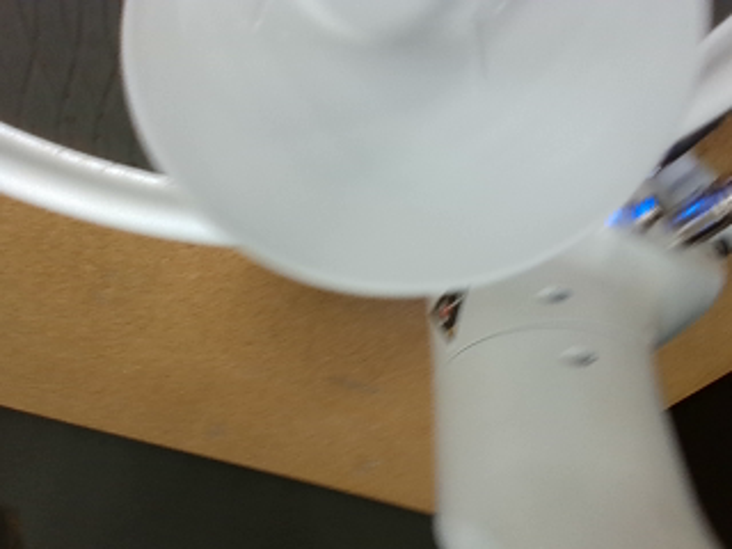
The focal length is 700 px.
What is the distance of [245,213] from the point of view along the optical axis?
11.3cm

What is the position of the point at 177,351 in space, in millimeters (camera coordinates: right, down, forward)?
(-168, 65, 587)

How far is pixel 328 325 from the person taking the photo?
0.557 meters

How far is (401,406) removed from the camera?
650 mm

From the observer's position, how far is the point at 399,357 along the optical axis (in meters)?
0.590

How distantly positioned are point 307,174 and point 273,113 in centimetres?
1.5

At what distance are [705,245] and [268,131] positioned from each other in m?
0.353

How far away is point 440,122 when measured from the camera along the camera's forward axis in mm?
140

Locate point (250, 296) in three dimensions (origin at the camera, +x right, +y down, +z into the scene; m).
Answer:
(-0.097, 0.017, 0.530)

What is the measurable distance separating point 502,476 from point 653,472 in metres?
0.058

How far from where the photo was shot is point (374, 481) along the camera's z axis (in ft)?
2.536

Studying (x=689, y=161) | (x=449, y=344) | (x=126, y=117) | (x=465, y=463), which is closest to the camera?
(x=126, y=117)

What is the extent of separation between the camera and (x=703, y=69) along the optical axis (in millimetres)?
171

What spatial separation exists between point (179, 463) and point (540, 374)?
517 mm

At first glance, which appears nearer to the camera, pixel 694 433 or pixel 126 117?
pixel 126 117

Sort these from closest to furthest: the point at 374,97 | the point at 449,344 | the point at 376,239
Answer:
the point at 376,239 → the point at 374,97 → the point at 449,344

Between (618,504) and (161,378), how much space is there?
0.455 metres

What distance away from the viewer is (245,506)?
2.389 ft

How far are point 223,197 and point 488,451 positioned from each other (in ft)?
0.692

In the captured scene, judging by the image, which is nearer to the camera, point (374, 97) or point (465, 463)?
point (374, 97)

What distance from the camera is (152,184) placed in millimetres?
202

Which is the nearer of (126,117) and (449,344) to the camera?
(126,117)

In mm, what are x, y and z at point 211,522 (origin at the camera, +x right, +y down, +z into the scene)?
(-166, 249, 703)
